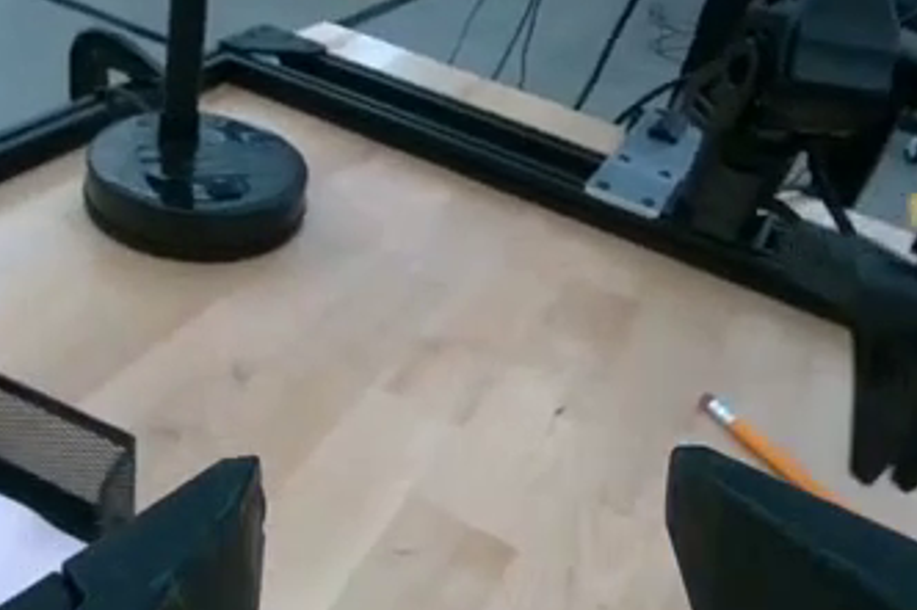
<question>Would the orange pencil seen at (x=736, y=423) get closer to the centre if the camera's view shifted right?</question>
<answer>Yes</answer>
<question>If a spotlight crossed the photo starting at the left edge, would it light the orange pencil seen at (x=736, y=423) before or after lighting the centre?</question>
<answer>After</answer>
